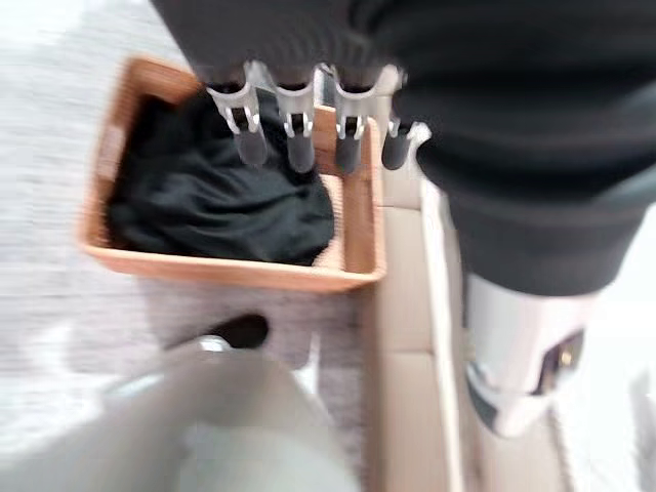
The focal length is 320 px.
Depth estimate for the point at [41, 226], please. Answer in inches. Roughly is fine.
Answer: About 19 inches
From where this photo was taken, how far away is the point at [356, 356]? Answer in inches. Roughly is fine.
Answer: About 24 inches
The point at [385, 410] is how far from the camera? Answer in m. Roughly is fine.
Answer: About 0.49 meters
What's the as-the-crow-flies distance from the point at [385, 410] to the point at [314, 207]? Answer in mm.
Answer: About 338 millimeters
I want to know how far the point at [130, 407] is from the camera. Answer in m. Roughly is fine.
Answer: About 0.17 meters
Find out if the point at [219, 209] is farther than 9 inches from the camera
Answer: Yes
